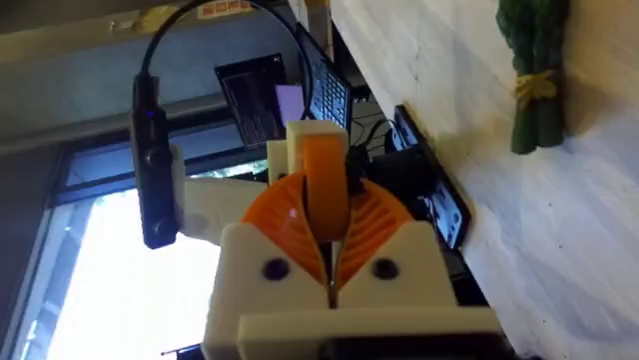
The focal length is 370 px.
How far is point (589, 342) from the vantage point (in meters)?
0.259

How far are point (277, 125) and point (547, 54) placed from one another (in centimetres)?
190.3

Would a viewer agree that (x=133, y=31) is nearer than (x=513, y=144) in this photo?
No

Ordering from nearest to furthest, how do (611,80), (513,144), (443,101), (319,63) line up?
(611,80) < (513,144) < (443,101) < (319,63)

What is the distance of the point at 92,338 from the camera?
2.867 meters

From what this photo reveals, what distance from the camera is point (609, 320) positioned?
0.777 ft

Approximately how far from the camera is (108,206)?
11.439 ft

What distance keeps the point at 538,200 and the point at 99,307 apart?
3.541 meters

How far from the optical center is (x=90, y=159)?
384.8 cm

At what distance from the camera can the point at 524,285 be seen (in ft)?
1.051

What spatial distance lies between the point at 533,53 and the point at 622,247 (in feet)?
0.426

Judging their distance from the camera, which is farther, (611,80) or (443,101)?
(443,101)

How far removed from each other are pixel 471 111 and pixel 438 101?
0.066 metres

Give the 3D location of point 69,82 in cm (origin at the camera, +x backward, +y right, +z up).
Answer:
(-363.7, -253.8, 92.3)

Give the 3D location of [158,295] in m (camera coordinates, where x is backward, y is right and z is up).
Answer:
(-3.032, -1.376, -1.001)

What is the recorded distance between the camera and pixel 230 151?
3283 millimetres

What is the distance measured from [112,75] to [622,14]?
4.252 m

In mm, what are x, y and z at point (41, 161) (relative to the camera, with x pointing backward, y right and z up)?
(-3708, -2873, 137)

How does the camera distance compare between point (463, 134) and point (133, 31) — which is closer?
point (463, 134)

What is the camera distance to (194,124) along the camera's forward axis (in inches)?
138.19

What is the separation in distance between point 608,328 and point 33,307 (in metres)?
3.812

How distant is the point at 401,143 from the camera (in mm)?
539

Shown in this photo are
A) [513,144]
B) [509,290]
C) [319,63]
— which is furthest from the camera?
[319,63]
